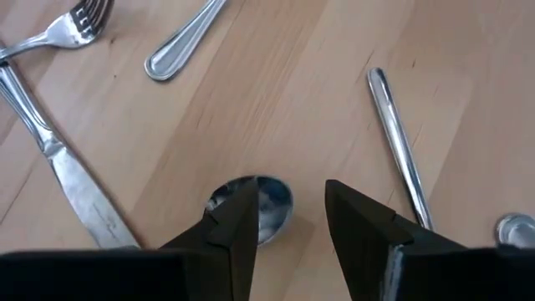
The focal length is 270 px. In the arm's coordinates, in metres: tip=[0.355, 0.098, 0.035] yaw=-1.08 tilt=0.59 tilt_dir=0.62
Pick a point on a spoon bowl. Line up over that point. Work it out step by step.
Spoon bowl: pixel (267, 205)
Where the gripper would land: (292, 198)
Error right in the image ≈ -0.012 m
Error up in the image ≈ -0.004 m
Image right, in the arm's axes = (cos(yaw), sin(yaw)) = (cos(-1.08), sin(-1.08)) = (0.471, -0.882)
Image up, in the arm's axes = (-sin(yaw), cos(yaw)) = (0.882, 0.471)
Move = error right · image right + error up · image up = -0.012 · (0.471, -0.882) + (-0.004) · (0.882, 0.471) = (-0.009, 0.009) m
New position = tip + move = (0.355, 0.098) + (-0.009, 0.009) = (0.346, 0.107) m
Length of the move = √((-0.009)² + 0.009²) = 0.013 m
Lined up already (within 0.02 m)? 0.013 < 0.02, so yes
